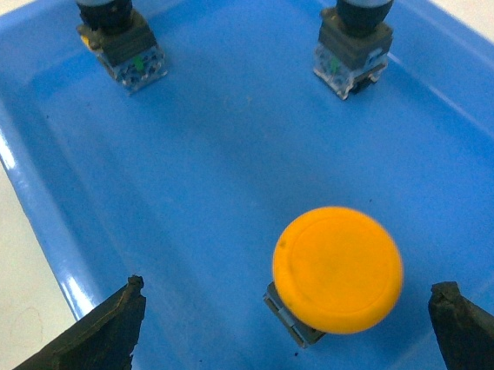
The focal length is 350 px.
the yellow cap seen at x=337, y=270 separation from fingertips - 0.017 m
